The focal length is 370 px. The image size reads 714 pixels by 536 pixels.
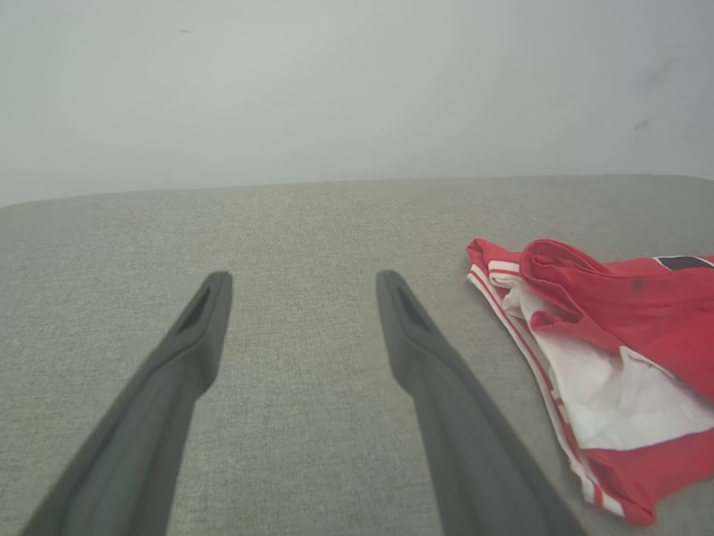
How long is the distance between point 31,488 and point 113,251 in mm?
197

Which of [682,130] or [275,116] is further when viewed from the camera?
[682,130]

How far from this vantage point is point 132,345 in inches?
8.56

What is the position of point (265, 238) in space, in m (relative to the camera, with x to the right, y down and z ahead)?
(-0.084, -0.027, 0.330)

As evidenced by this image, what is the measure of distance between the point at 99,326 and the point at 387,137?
548 mm

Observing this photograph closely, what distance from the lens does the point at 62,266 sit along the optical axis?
0.909ft

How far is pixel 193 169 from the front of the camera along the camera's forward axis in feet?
1.919

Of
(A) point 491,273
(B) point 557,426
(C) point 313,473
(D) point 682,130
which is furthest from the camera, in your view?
(D) point 682,130

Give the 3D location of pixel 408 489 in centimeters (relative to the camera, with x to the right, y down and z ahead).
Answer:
(2.4, 10.5, 17.8)

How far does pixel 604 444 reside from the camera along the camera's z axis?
0.631ft

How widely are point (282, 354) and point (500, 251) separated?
180mm

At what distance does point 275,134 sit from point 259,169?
67mm

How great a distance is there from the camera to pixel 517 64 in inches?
24.92

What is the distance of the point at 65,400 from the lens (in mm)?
185

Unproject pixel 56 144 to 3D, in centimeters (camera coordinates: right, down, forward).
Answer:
(-46.8, -19.2, 50.7)

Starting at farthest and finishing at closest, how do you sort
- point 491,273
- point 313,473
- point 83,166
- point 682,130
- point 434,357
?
point 682,130
point 83,166
point 491,273
point 313,473
point 434,357

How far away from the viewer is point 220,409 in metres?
0.193

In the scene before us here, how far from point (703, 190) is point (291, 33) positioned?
59.2 centimetres

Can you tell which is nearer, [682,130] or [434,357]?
[434,357]

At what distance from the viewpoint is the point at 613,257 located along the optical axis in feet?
1.133

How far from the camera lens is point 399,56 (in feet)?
1.877

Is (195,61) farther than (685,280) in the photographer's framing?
Yes

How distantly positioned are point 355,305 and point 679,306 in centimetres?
18.9
